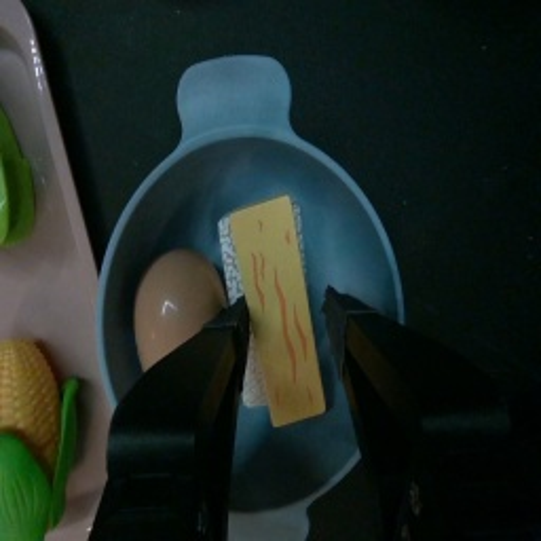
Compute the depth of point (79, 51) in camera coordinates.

Somewhere near 0.157 m.

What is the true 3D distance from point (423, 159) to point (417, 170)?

~0.005 m

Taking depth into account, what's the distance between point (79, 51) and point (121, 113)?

Just about 0.028 m.

